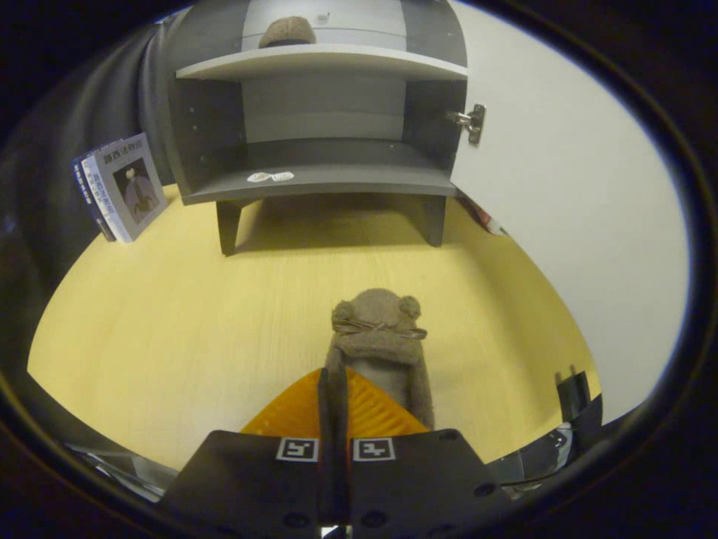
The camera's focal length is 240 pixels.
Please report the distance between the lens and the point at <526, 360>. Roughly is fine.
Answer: It's 0.24 metres away.
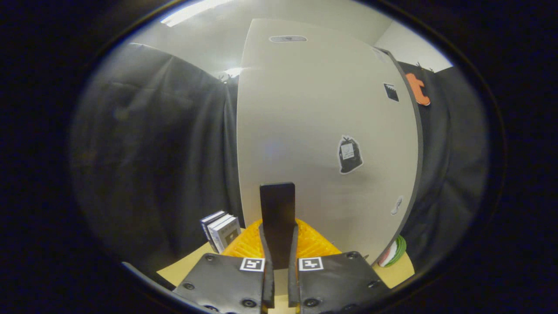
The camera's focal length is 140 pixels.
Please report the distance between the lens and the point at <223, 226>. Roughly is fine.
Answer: It's 0.48 metres away.
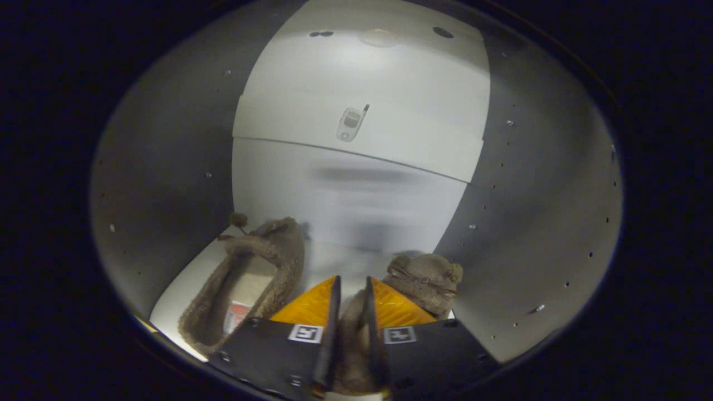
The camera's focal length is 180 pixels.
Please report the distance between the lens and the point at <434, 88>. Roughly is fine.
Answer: It's 0.17 metres away.
